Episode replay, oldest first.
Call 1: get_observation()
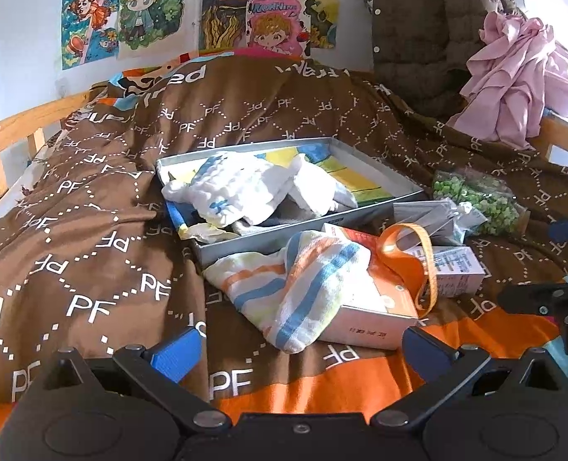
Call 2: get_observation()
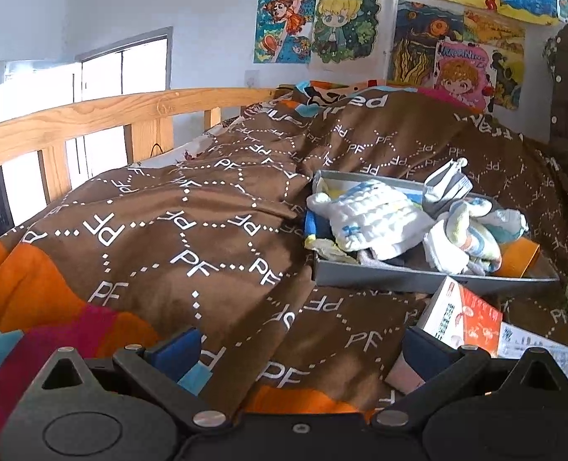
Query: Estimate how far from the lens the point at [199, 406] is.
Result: 6.3 cm.
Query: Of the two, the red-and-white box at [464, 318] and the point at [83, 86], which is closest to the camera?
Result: The red-and-white box at [464, 318].
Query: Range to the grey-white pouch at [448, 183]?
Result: 40.2 cm.
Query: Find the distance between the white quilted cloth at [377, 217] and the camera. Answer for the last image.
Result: 34.2 cm.
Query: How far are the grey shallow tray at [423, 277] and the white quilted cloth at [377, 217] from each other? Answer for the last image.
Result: 8.5 cm.
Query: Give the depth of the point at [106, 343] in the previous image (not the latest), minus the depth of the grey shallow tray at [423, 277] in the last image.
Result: -13.5 cm.
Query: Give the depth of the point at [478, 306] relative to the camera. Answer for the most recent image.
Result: 25.7 cm.
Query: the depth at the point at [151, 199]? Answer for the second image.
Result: 28.2 cm.
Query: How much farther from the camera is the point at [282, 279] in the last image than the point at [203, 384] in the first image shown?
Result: 13.0 cm.
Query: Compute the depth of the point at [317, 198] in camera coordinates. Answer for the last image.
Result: 38.5 cm.
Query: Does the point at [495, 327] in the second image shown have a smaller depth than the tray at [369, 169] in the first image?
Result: Yes.
